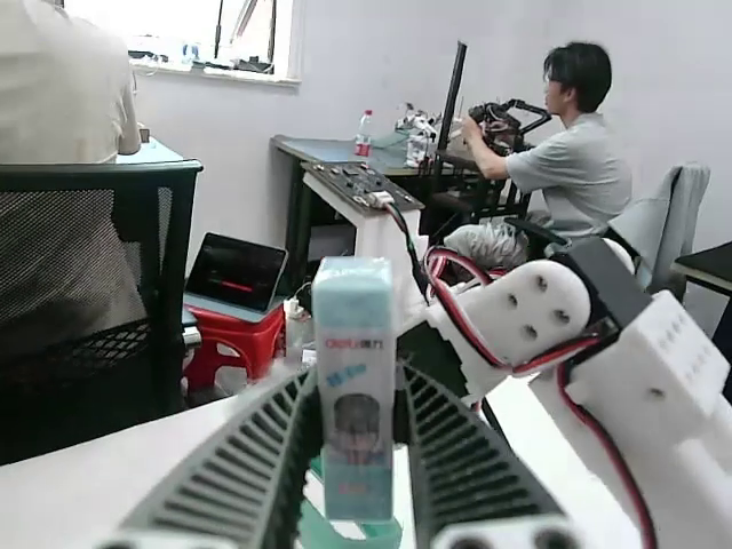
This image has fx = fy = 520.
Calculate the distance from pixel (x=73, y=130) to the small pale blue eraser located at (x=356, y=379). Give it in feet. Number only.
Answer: 2.5
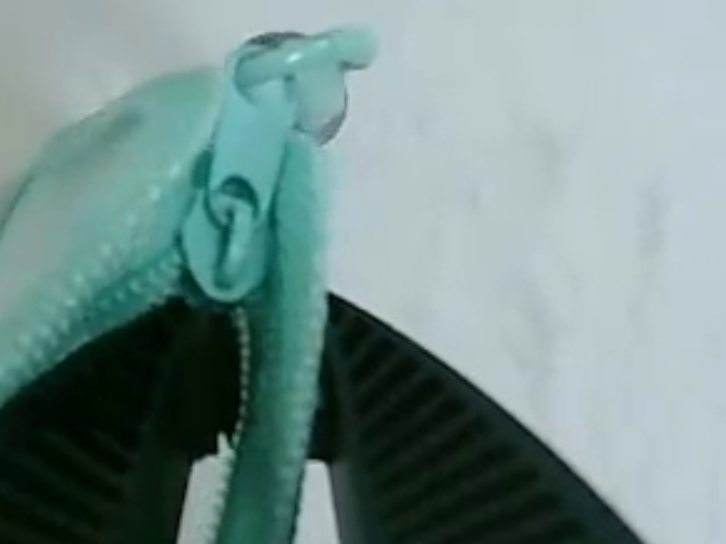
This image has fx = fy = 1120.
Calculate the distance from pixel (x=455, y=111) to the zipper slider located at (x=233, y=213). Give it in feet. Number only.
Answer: 0.6
